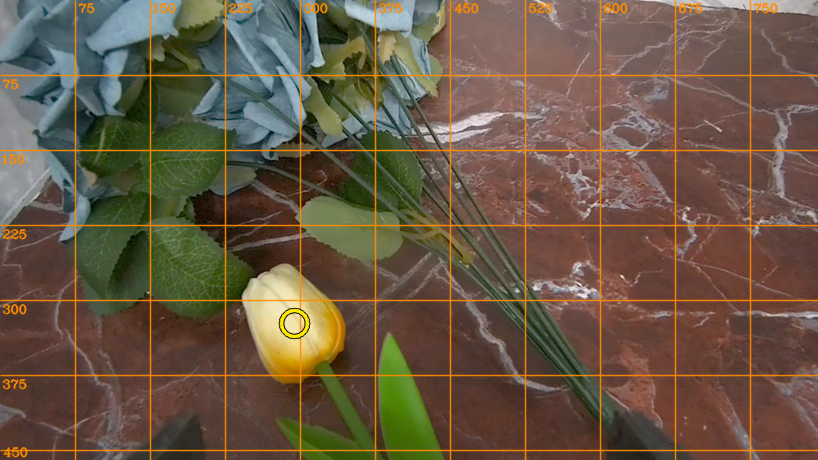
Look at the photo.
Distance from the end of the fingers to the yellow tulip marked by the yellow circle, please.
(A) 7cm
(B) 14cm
(A)
